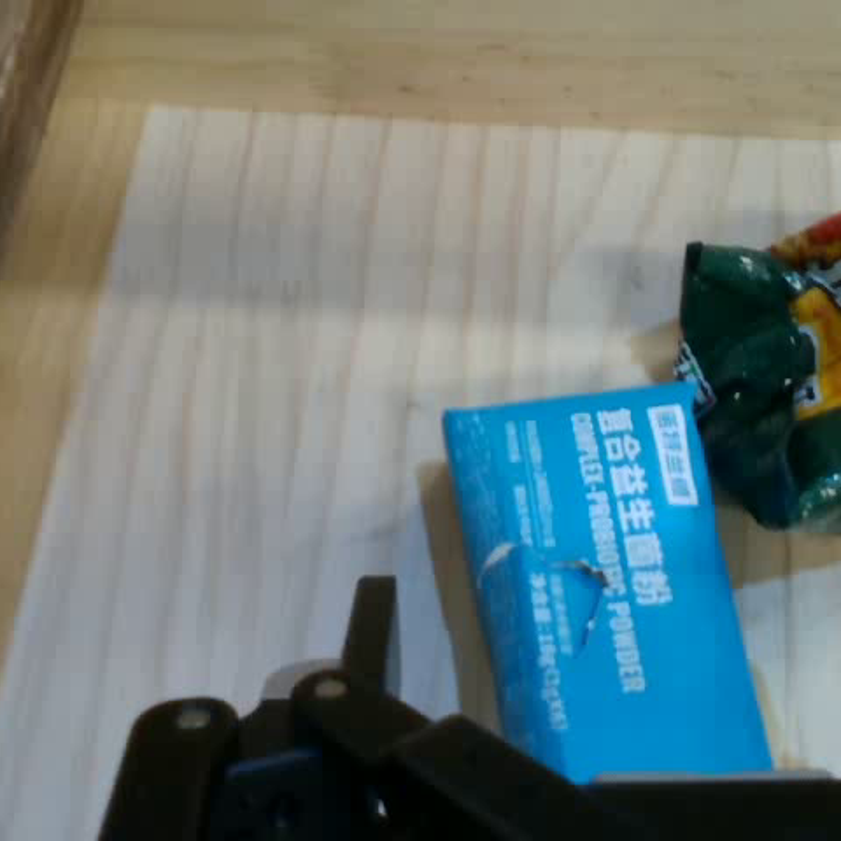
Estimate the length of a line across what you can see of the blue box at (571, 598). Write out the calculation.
Physical size ≈ 5.0 cm
Endpoints: (479, 617), (726, 567)
Size in the image = √((726 - 479)² + (617 - 567)²) = 252 px
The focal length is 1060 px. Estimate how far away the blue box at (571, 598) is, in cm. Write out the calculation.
Depth = focal length · physical size / size in the image = 1060 · 5.0 / 252 = 21.0 cm
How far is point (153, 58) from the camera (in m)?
0.297
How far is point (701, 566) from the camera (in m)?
0.208
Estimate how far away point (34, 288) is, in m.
0.291
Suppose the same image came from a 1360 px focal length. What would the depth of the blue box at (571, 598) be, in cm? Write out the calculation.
Depth = focal length · physical size / size in the image = 1360 · 5.0 / 252 = 27.0 cm
